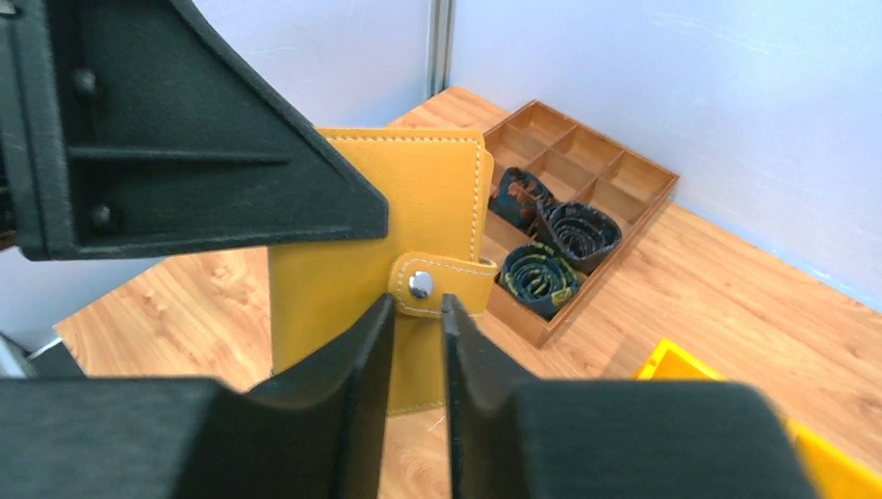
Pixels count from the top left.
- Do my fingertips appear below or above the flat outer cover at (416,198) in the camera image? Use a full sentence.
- In the camera image, the fingertips are below the flat outer cover at (416,198).
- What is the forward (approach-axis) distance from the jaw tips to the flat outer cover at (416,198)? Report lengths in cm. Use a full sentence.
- The axial distance from the jaws to the flat outer cover is 2.3 centimeters.
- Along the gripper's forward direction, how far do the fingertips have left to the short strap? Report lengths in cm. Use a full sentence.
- For the fingertips to be even with the short strap, the arm must advance 0.6 centimeters.
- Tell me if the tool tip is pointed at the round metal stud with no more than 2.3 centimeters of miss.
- yep
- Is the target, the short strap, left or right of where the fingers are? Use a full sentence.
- With respect to the fingers, the short strap is located on the right.
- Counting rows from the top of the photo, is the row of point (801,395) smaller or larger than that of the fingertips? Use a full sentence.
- The row number is larger for point (801,395).
